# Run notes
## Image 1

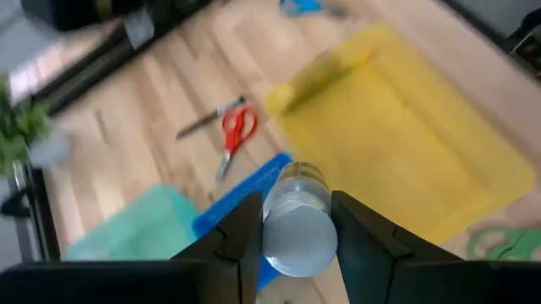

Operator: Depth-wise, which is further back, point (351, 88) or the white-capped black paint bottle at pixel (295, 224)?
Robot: Point (351, 88).
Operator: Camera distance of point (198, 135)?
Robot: 45 centimeters.
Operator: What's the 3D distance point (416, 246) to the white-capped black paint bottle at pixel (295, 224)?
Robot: 4 centimeters.
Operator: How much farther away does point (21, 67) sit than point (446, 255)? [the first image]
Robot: 55 centimeters.
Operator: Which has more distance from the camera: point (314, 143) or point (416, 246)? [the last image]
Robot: Point (314, 143).
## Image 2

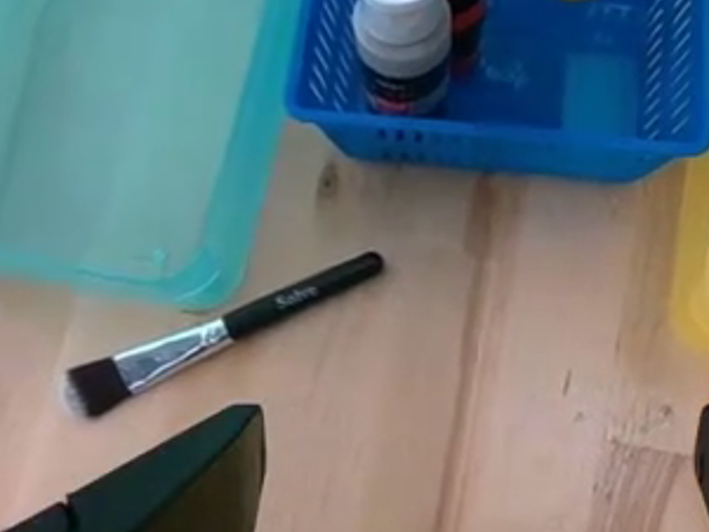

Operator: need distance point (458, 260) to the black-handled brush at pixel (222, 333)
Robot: 10 centimeters.
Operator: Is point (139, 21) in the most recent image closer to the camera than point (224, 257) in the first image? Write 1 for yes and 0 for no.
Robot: 0
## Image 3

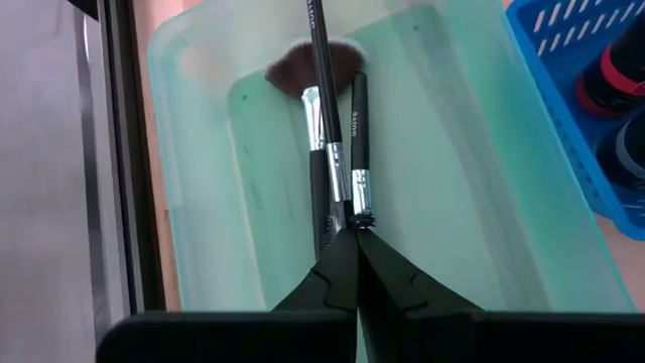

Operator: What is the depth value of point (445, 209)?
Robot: 20 centimeters.
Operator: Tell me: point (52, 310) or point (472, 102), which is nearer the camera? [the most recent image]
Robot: Point (472, 102).
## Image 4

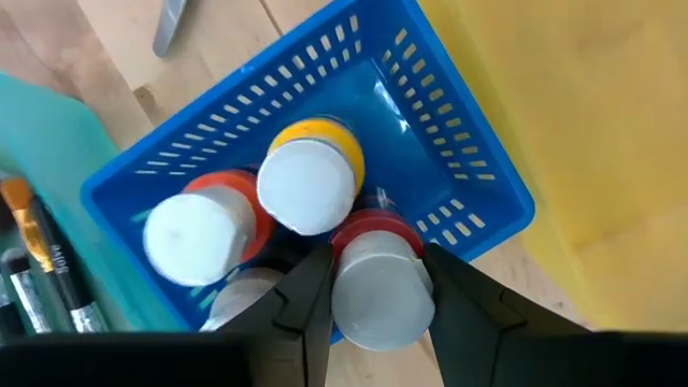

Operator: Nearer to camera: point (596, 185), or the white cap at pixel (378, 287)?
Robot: The white cap at pixel (378, 287).
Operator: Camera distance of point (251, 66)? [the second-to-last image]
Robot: 25 centimeters.
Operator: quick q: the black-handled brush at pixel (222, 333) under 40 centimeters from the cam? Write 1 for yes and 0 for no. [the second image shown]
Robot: 1
